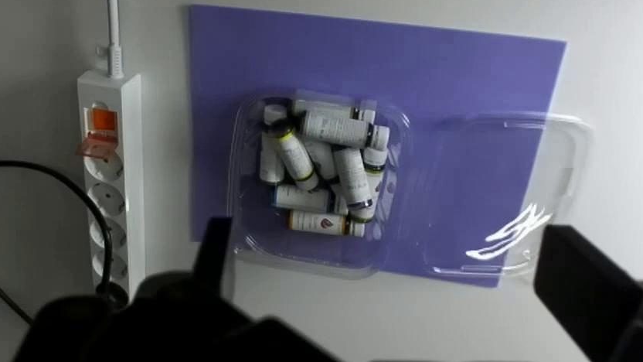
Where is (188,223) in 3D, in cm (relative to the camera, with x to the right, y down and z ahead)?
(-15.0, 4.8, 62.7)

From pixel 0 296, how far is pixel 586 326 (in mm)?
758

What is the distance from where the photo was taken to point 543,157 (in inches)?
21.31

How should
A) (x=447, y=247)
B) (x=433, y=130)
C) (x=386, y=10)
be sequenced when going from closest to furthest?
(x=386, y=10), (x=433, y=130), (x=447, y=247)

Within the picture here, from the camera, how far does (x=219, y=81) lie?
54.2 cm

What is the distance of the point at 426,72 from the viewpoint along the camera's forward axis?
514 millimetres

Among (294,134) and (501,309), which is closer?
(294,134)

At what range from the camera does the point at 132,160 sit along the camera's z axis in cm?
56.7

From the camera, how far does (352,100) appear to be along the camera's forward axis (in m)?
0.52

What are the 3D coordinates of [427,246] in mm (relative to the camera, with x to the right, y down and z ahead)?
(110, 68, 602)

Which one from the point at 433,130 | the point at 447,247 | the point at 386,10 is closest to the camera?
the point at 386,10

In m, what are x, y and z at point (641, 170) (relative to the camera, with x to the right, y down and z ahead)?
(0.291, -0.010, 0.539)

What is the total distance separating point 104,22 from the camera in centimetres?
52.8

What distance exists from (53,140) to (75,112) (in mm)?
47

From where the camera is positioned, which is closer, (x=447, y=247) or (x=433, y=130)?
(x=433, y=130)

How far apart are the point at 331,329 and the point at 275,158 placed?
9.63 inches

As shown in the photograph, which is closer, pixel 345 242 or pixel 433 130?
pixel 433 130

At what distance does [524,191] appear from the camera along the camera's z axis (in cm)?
56.0

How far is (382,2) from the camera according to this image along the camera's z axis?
49.0cm

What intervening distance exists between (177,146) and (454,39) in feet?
0.95

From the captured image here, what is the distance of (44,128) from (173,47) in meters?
0.18

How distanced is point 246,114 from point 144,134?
11.6 cm

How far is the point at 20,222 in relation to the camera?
0.66 m
